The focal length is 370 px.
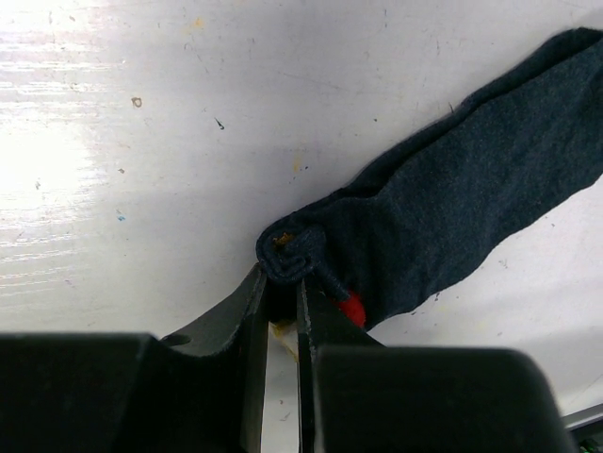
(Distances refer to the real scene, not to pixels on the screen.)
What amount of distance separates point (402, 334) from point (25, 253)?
0.590 feet

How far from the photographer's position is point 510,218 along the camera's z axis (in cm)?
17.9

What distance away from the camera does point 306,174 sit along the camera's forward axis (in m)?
0.141

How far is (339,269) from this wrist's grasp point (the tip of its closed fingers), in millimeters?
24

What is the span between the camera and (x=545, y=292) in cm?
23.4

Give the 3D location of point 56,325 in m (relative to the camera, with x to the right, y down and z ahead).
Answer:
(-0.092, 0.036, 0.138)

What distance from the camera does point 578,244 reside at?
221 mm

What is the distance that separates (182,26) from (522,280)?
0.728ft

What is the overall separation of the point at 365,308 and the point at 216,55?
11.8 centimetres

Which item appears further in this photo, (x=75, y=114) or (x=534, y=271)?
(x=534, y=271)

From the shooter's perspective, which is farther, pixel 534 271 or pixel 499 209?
pixel 534 271

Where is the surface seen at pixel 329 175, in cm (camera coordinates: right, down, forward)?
(1.1, -2.1, 14.4)

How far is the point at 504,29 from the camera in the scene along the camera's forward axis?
139 mm

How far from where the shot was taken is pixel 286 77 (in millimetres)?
122

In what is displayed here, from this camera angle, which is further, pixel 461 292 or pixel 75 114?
pixel 461 292

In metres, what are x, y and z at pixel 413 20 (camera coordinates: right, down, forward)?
(0.039, -0.072, 0.126)

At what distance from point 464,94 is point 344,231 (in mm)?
73

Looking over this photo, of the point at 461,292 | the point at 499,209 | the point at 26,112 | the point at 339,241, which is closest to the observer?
the point at 26,112

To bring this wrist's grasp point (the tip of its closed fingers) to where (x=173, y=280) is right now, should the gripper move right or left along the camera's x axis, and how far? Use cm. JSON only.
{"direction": "left", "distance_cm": 4.4}

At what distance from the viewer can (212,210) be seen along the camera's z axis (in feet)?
0.447

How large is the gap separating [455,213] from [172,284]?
0.122 meters

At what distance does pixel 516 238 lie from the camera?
0.654ft

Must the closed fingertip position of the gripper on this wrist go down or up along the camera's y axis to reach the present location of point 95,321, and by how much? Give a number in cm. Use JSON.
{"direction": "down", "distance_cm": 1.8}

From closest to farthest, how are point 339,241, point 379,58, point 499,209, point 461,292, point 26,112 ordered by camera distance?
point 26,112 → point 379,58 → point 339,241 → point 499,209 → point 461,292

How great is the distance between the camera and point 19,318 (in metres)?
0.132

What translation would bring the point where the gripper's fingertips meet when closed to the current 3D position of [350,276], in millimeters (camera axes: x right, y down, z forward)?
(27, 3, 8)

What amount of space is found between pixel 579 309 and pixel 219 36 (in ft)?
0.958
